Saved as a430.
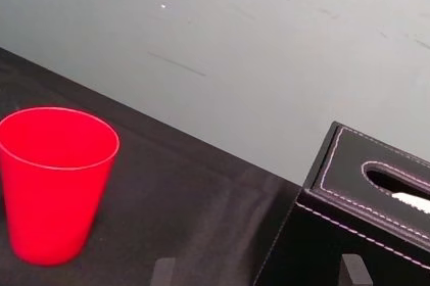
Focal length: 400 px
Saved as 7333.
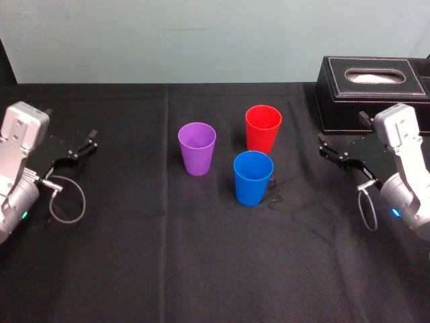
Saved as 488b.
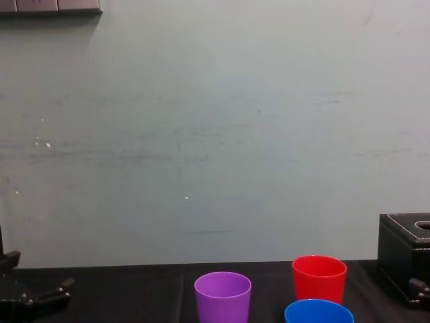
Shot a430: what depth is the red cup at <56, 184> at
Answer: 20.3 cm
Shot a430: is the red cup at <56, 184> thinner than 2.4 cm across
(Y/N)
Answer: N
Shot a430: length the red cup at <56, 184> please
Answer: 9.4 cm
